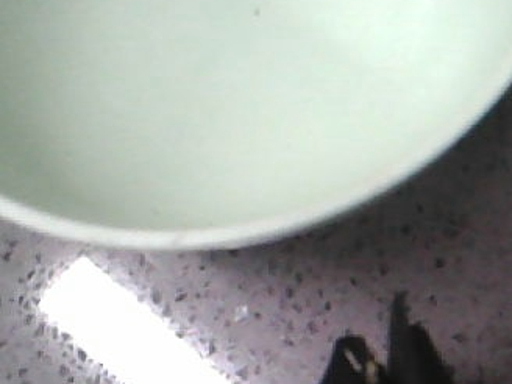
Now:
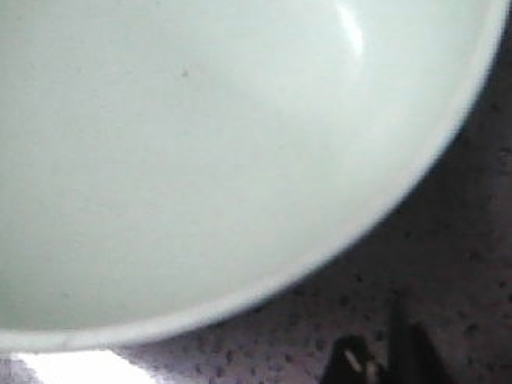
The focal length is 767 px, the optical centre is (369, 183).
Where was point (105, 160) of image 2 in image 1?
[181, 93]
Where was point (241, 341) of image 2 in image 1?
[309, 263]
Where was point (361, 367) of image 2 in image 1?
on the gripper
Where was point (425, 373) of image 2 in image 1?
on the gripper
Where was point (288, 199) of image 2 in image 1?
[354, 132]
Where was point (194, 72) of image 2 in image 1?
[263, 11]
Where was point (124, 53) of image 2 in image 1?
out of view
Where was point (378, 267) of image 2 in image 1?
[438, 198]
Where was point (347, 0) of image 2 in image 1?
out of view
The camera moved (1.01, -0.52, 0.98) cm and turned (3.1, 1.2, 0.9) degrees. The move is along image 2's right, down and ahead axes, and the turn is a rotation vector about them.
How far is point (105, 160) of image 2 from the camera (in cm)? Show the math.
Match in image 1: (181, 93)
Lens distortion: small
Without the rotation = (181, 93) rotated by (-3.1, -1.2, -0.9) degrees = (164, 138)
Shift in x = 164 - 105 = 59 px
Pixels from centre = 164 - 369 = -205 px
Depth = (focal length · move right - pixels from centre · move ahead) / shift = (767 · 1.01 - (-205) · 0.98) / 59 = (774.67 - (-200.9)) / 59 = 975.57 / 59 = 16.5 cm
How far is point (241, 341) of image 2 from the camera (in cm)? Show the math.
Match in image 1: (309, 263)
Lens distortion: small
Without the rotation = (309, 263) rotated by (-3.1, -1.2, -0.9) degrees = (294, 306)
Shift in x = 294 - 241 = 53 px
Pixels from centre = 294 - 369 = -75 px
Depth = (focal length · move right - pixels from centre · move ahead) / shift = (767 · 1.01 - (-75) · 0.98) / 53 = (774.67 - (-73.5)) / 53 = 848.17 / 53 = 16.0 cm
